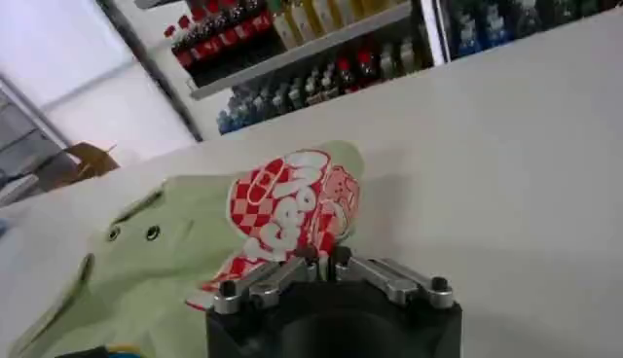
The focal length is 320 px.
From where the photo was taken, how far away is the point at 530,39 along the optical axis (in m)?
0.346

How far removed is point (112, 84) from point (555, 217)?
2.543m

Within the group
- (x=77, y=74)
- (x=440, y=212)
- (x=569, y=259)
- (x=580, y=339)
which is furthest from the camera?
(x=77, y=74)

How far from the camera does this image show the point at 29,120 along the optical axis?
2.466 metres

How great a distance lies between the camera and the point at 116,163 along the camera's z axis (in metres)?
2.492

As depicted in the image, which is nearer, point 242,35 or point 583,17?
point 583,17

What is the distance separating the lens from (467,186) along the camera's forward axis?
8.92 inches

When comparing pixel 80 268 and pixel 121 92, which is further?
pixel 121 92

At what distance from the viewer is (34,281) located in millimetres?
411

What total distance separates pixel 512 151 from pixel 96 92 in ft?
8.629

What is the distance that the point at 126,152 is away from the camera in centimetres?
250.6

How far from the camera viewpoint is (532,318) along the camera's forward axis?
0.148 meters

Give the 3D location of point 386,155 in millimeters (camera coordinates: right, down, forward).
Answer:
(65, -28, 296)

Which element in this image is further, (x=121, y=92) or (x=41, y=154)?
(x=41, y=154)

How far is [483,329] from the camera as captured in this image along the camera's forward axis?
15.4 cm

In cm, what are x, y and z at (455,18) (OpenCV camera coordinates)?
(47.6, -56.7, 109.1)

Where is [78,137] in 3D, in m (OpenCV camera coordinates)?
(-1.864, -0.374, 2.507)

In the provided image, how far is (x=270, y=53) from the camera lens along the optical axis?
114.6cm

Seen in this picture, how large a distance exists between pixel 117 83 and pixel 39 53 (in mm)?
528

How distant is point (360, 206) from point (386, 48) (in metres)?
1.057

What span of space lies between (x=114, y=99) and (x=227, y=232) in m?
2.402

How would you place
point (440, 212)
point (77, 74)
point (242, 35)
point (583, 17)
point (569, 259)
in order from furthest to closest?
1. point (77, 74)
2. point (242, 35)
3. point (583, 17)
4. point (440, 212)
5. point (569, 259)

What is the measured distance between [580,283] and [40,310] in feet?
1.562
